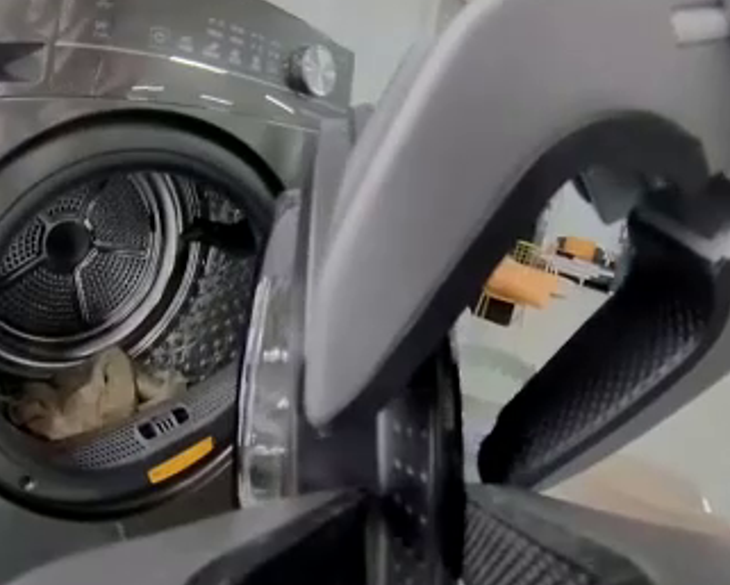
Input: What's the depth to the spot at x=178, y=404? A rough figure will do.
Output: around 45 centimetres
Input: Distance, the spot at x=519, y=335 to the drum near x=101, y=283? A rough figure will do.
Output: around 260 centimetres
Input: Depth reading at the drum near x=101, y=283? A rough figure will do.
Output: around 65 centimetres
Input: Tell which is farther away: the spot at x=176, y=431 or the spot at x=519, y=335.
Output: the spot at x=519, y=335
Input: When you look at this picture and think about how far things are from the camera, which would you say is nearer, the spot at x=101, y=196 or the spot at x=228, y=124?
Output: the spot at x=228, y=124
